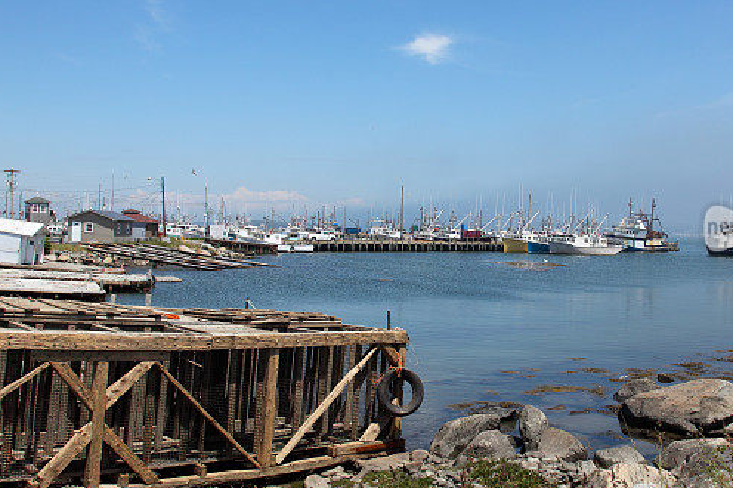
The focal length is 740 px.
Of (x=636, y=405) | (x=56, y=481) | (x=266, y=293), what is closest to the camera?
(x=56, y=481)

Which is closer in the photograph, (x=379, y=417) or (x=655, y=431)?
(x=379, y=417)

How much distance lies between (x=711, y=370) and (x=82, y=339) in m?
23.2

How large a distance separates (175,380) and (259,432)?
1679 millimetres

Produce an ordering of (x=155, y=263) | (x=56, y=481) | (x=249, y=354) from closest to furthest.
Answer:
(x=56, y=481) < (x=249, y=354) < (x=155, y=263)

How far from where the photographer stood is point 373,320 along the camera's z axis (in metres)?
41.4

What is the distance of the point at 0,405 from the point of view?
35.7ft

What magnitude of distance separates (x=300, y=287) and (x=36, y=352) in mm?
52435

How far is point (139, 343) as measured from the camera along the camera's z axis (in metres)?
10.9

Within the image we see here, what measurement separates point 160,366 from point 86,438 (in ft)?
4.36

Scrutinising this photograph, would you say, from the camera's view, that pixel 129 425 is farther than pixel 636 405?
No

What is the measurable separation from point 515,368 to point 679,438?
9665mm

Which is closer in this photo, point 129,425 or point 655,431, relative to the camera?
point 129,425

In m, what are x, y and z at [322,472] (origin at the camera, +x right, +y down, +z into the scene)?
(-0.71, 3.86, 12.73)

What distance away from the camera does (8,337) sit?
1018 centimetres

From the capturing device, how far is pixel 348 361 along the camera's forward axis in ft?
44.3

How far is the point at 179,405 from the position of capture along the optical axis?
12.0m

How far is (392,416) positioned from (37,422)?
19.5 feet

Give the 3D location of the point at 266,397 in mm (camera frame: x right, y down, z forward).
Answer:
(-1548, 2420, 11989)

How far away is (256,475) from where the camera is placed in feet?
38.7

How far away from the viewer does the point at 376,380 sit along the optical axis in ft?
45.8

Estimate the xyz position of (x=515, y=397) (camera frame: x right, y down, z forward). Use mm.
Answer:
(4471, 4592, 21964)

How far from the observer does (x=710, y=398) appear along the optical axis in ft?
58.1
